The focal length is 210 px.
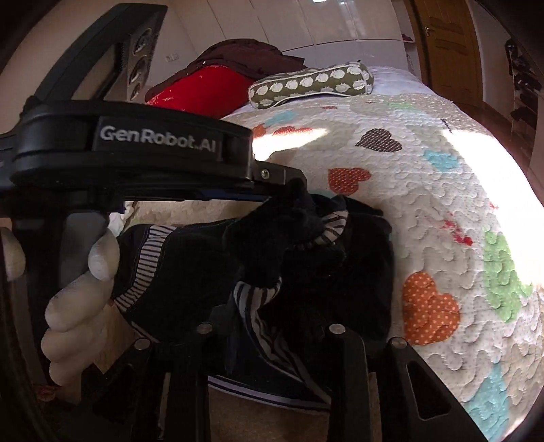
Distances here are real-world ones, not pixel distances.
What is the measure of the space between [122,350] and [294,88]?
0.73m

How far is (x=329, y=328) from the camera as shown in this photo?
75 mm

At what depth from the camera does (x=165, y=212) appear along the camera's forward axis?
0.35 metres

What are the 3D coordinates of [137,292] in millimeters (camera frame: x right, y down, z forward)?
(-151, 68, 202)

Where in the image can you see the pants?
(306, 265)

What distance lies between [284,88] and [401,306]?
660 millimetres

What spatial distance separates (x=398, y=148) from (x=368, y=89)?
377 mm

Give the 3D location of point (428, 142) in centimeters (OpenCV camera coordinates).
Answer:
(24.9, -14.3, 23.0)

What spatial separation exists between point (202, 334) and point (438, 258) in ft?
0.60

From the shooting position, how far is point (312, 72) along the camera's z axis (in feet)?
1.60

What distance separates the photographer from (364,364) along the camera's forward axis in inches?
2.11

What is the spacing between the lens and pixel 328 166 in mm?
270

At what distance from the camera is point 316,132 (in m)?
0.35

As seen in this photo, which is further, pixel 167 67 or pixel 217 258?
pixel 167 67

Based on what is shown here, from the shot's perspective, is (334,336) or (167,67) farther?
(167,67)

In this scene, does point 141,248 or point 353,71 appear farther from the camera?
point 353,71

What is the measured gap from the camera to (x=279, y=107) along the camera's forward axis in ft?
1.79

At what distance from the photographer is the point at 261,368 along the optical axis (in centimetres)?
11.8
